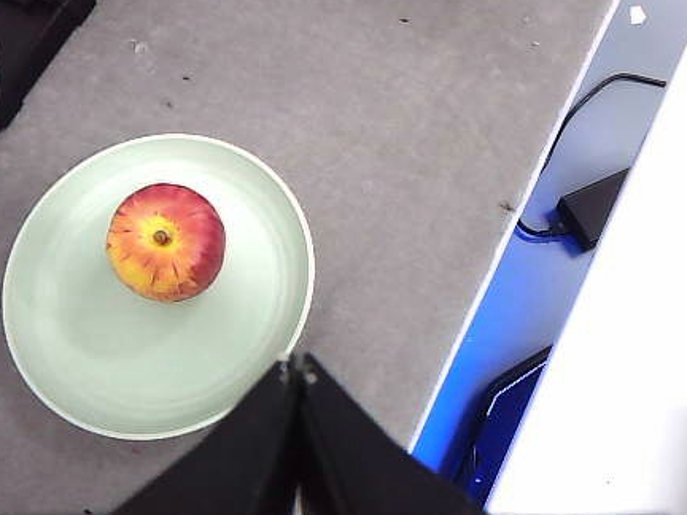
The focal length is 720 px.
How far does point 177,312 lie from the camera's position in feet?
1.52

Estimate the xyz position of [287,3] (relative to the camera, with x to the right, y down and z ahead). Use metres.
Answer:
(-0.043, -0.193, 0.542)

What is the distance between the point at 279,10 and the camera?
540mm

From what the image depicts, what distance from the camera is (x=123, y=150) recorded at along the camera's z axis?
48.4cm

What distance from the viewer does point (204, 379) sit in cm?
44.9

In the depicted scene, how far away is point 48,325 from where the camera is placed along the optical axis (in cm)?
46.1

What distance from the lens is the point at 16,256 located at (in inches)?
18.04

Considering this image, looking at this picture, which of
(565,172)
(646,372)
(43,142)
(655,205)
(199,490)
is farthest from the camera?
(565,172)

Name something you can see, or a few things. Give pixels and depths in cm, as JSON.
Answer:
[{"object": "table", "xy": [444, 56], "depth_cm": 51.9}, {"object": "green plate", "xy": [78, 367], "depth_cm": 45.4}]

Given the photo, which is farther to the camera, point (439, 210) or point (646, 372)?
point (439, 210)

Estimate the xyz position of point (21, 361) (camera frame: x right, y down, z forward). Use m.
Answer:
(-0.198, 0.064, 0.437)

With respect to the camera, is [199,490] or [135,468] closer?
[199,490]

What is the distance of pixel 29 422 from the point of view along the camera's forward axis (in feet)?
1.48

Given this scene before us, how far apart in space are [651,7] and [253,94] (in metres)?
1.17

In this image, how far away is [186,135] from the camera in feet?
1.59

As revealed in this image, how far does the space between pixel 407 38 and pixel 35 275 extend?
1.013 feet

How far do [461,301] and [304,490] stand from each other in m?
0.35

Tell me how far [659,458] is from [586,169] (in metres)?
1.00
